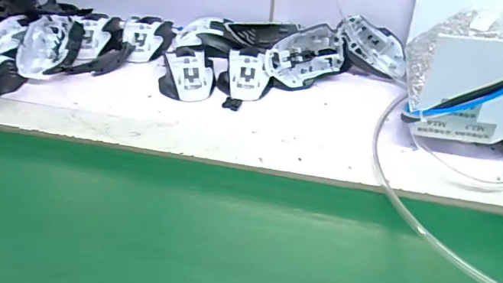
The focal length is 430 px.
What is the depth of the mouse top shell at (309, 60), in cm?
59.6
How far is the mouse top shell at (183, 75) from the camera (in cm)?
57.7
